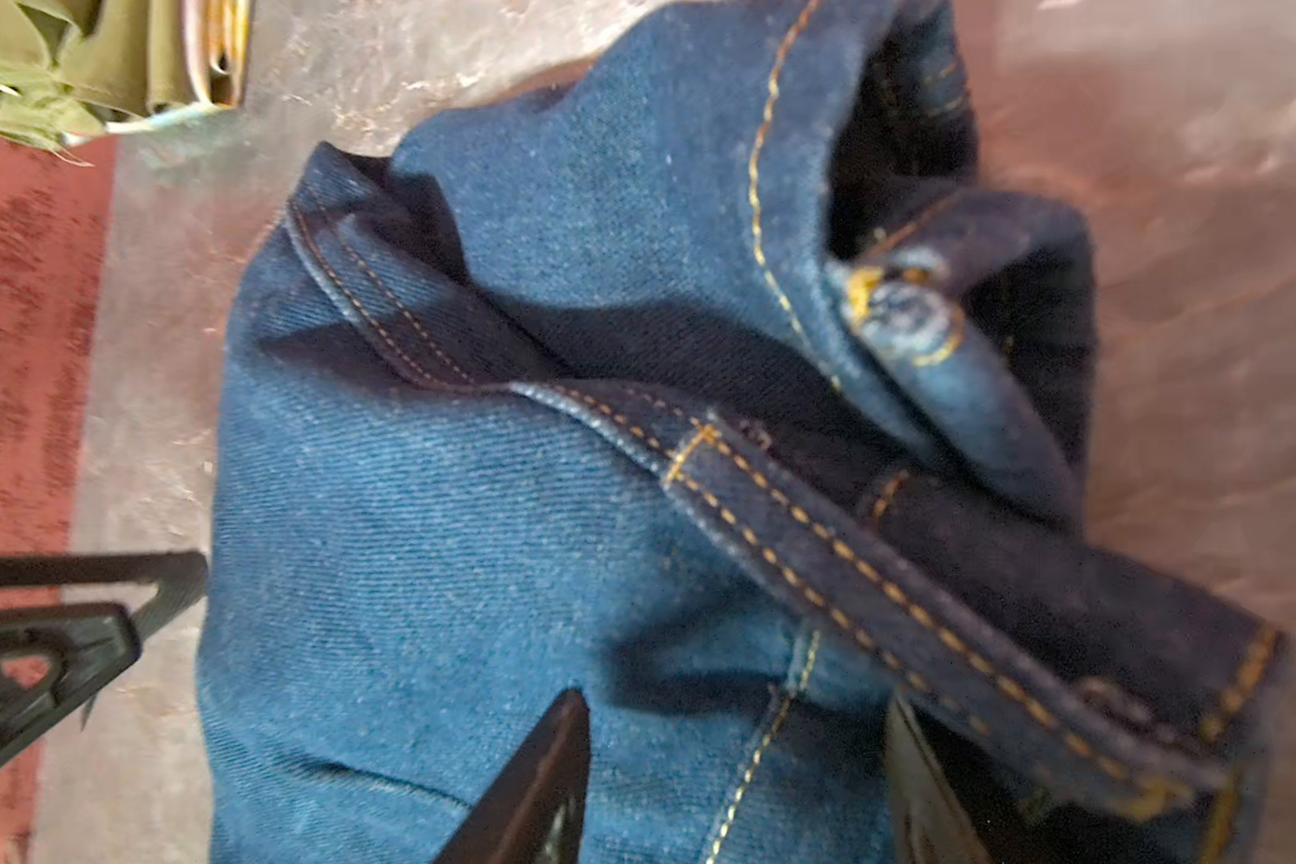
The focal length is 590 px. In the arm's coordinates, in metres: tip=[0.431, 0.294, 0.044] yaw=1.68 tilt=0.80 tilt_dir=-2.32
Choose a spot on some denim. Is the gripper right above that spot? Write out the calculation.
Denim: at (587, 515)
Where the gripper would land: (732, 716)
Gap right in the image: about -0.021 m
Gap up in the image: about 0.031 m
Image right, in the arm's axes = (cos(yaw), sin(yaw)) = (cos(1.68), sin(1.68)) = (-0.109, 0.994)
Image up, in the arm's axes = (-sin(yaw), cos(yaw)) = (-0.994, -0.109)
Move = gap right * image right + gap up * image up = -0.021 * (-0.109, 0.994) + 0.031 * (-0.994, -0.109) = (-0.029, -0.024) m
New position = tip + move = (0.431, 0.294) + (-0.029, -0.024) = (0.402, 0.270) m
Distance to move = sqrt((-0.029)^2 + (-0.024)^2) = 0.038 m
Lined up (within 0.02 m)? 0.038 >= 0.02, so no
